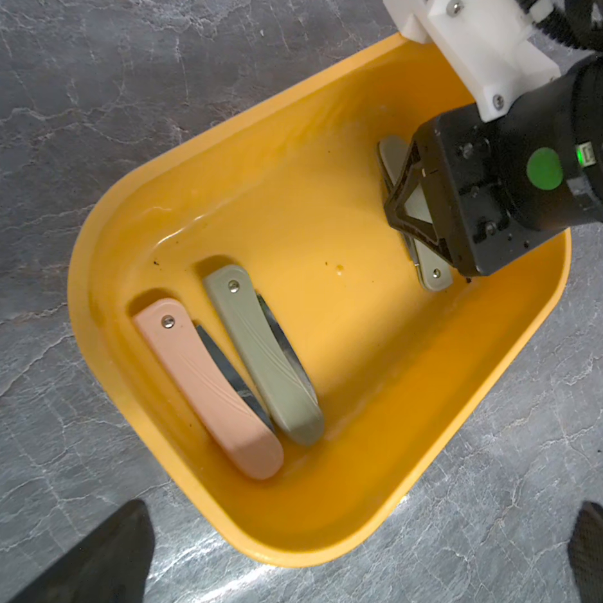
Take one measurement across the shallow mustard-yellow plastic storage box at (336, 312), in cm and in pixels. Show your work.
True span ≈ 16.4 cm
Edges: (208, 131), (437, 453)
Span in the image = √((437 − 208)² + (453 − 131)²) = 395 px
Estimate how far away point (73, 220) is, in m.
0.198
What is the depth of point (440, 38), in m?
0.178
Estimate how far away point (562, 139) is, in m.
0.152
